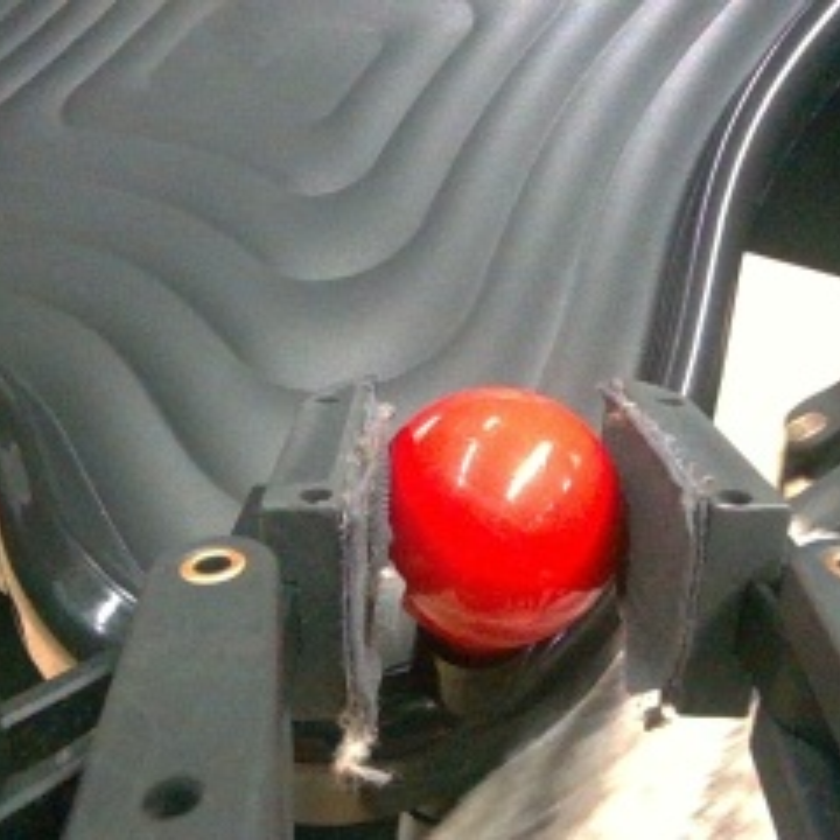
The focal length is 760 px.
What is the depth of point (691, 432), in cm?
9.0
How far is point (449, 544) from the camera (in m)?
0.092
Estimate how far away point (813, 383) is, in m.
0.406
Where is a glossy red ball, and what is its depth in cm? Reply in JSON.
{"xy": [502, 516], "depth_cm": 9.0}
